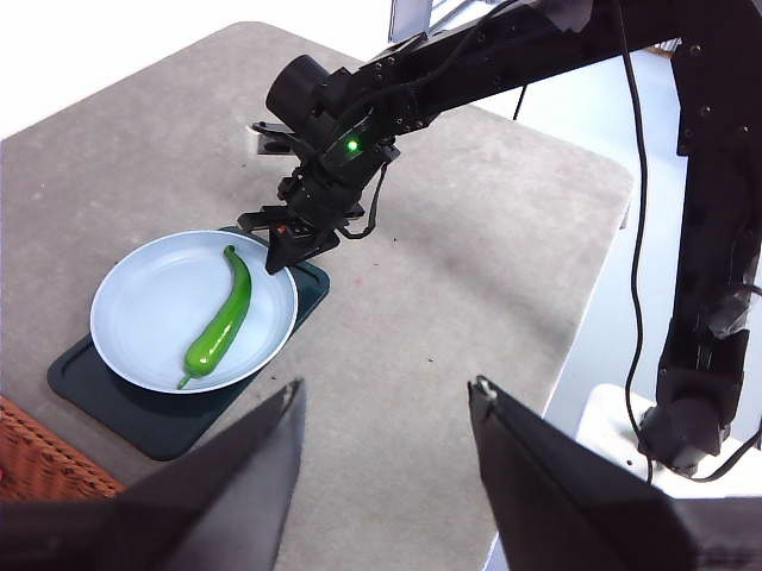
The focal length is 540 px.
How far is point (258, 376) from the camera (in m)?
0.550
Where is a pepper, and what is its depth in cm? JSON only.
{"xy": [205, 353], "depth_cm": 53.7}
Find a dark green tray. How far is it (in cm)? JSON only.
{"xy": [160, 422], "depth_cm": 50.2}
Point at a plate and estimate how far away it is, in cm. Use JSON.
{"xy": [160, 296], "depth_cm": 59.7}
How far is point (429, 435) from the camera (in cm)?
52.7
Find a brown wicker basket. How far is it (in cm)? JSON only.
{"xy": [41, 466], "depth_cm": 41.9}
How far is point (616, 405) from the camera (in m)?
0.578
